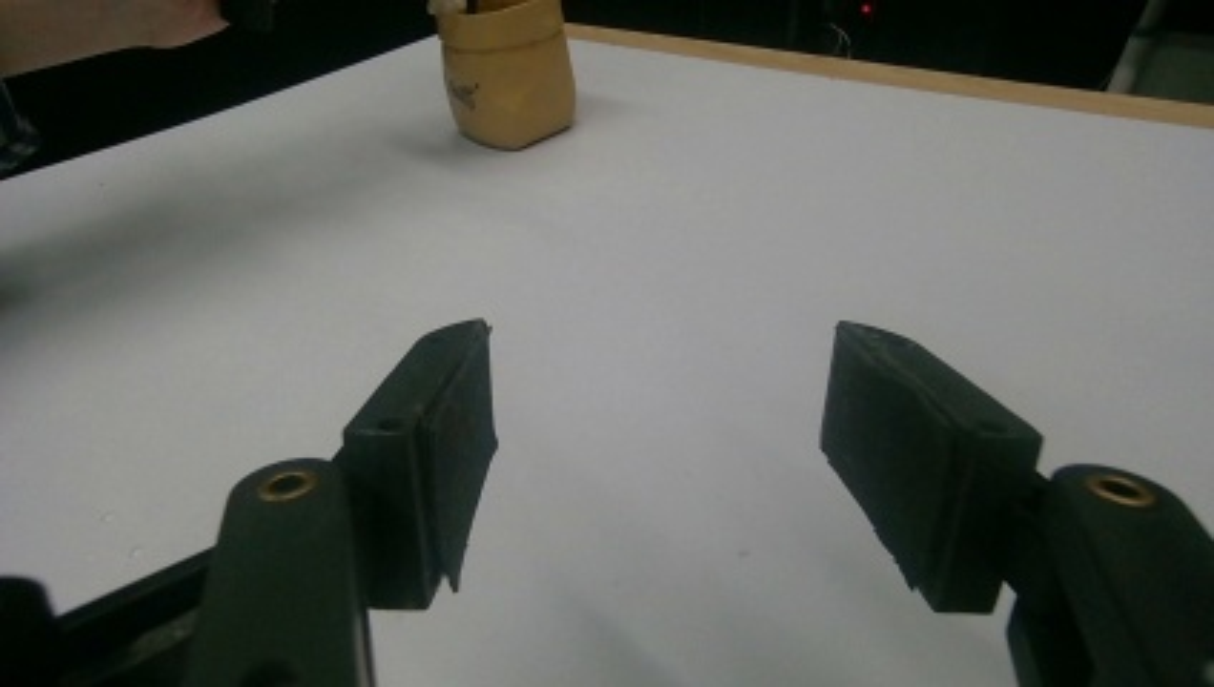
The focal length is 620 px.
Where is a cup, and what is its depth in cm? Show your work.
Pixel: (508, 67)
Edges: (448, 83), (570, 63)
Size in pixels = sqrt((570 - 448)**2 + (83 - 63)**2) = 124 px
Real size ~ 7.2 cm
Distance = focal length * real size / size in pixels = 620 * 7.2 / 124 = 36.0 cm
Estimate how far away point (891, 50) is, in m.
1.639
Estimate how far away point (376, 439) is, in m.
0.070
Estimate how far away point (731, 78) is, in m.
0.428
